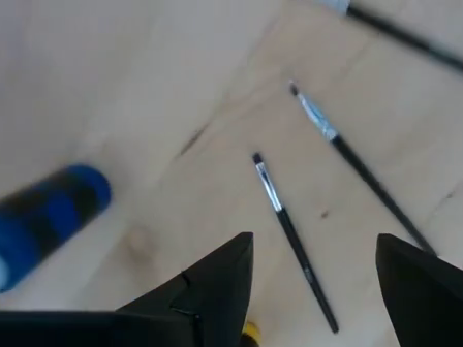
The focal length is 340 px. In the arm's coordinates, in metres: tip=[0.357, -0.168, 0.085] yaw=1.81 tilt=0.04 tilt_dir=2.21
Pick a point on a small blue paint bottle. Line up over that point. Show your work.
Small blue paint bottle: pixel (5, 238)
Going straight down, the gripper lands at: (295, 171)
Error right in the image ≈ -0.118 m
Error up in the image ≈ -0.006 m
Image right, in the arm's axes = (cos(yaw), sin(yaw)) = (cos(1.81), sin(1.81)) = (-0.237, 0.972)
Image up, in the arm's axes = (-sin(yaw), cos(yaw)) = (-0.972, -0.237)
Move = error right × image right + error up × image up = -0.118 × (-0.237, 0.972) + (-0.006) × (-0.972, -0.237) = (0.034, -0.113) m
Goal = tip + move = (0.357, -0.168) + (0.034, -0.113) = (0.391, -0.281) m
Distance to move = √(0.034² + (-0.113)²) = 0.118 m
Already lined up (within 0.02 m)? 0.118 ≥ 0.02, so no
